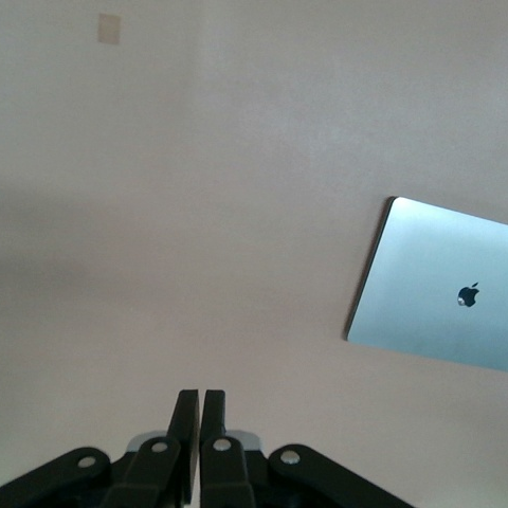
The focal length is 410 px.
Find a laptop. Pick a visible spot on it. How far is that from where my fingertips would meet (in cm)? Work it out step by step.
Where the fingertips would meet: pixel (203, 413), depth ≈ 16.4 cm
Laptop: pixel (461, 288), depth ≈ 57.4 cm
Ahead = object depth - fingertip depth = 57.4 - 16.4 = 41.0 cm
Right of the fingertips ≈ 33.9 cm
Down from the fingertips ≈ -2.0 cm
Straight-line distance = √(ahead² + right² + down²) = √(41.0² + 33.9² + (-2.0)²) = 53.2 cm
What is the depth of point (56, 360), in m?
0.543
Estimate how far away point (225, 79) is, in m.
0.477
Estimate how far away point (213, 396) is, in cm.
16.0
